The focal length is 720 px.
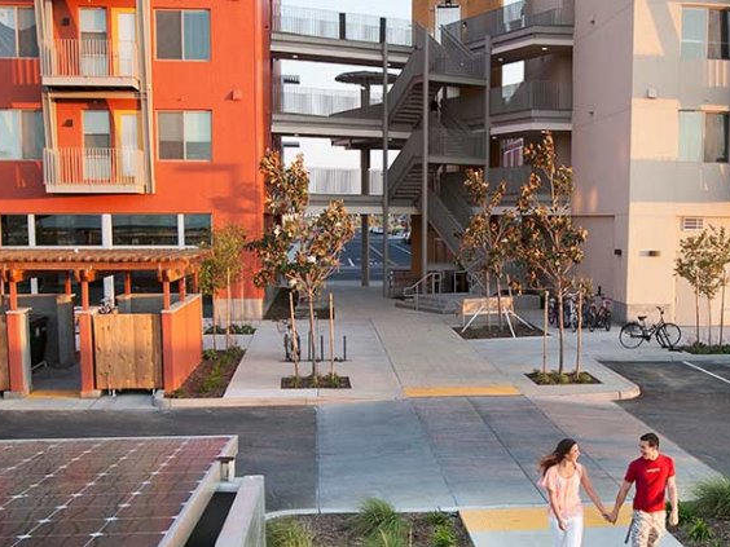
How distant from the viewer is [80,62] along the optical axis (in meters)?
23.4

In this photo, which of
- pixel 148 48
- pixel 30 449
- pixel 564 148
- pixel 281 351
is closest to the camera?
pixel 30 449

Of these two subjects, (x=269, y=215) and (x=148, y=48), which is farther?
(x=269, y=215)

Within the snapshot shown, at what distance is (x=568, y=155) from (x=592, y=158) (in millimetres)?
2663

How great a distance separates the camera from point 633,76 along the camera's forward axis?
23.9 m

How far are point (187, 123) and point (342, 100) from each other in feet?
32.0

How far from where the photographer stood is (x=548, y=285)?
28.9m

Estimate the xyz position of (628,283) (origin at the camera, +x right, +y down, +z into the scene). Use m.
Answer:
(8.88, 0.35, 24.40)

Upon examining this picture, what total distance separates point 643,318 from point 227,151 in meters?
14.8

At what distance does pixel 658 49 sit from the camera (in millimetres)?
23956

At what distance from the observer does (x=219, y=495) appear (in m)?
7.22

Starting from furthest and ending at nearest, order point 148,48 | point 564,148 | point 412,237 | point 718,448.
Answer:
point 412,237, point 564,148, point 148,48, point 718,448

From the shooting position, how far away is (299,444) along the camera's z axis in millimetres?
12141

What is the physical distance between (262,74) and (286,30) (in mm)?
4796

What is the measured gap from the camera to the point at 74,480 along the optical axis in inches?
270

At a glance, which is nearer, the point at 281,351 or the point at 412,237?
the point at 281,351

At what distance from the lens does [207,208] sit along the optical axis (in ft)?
83.0

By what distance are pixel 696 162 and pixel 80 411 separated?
20837mm

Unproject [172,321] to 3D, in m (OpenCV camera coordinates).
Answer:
(-4.07, 1.01, 15.18)

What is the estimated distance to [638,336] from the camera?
21071mm

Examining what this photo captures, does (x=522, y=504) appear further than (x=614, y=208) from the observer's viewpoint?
No

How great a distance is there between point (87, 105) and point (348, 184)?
12564mm

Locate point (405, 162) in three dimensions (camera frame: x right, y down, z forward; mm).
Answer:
(1795, -4915, 31795)
